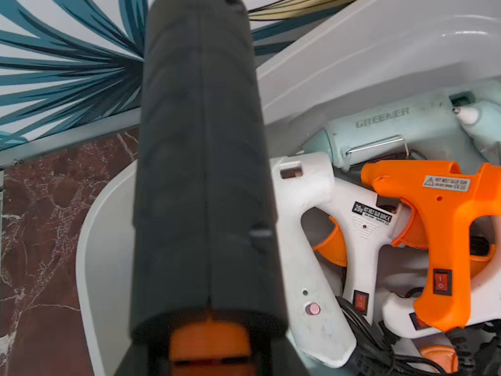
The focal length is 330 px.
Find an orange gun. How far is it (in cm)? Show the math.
Position in the image: (449, 197)
Edges: (430, 325), (441, 161)
Size in the image = √((441 − 430)² + (325 − 161)²) = 164 px
Actual size ≈ 10.8 cm
Depth = focal length × actual size / size in the image = 330 × 10.8 / 164 = 21.7 cm
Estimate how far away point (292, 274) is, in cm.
22.9
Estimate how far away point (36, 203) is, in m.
0.423
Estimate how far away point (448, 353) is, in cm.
21.8
